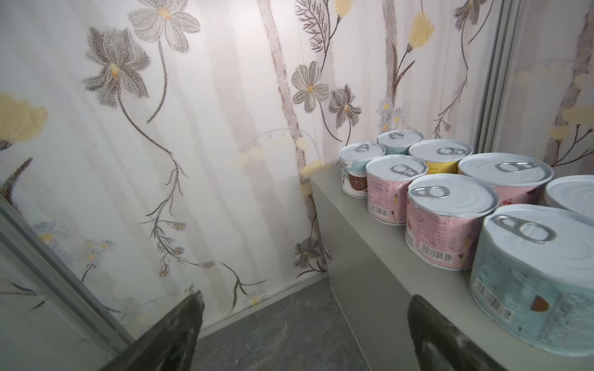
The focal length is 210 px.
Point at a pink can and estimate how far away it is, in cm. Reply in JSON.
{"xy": [450, 200], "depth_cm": 19.6}
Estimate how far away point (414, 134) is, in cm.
35.8
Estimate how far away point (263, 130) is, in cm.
48.4
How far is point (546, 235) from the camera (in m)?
0.145
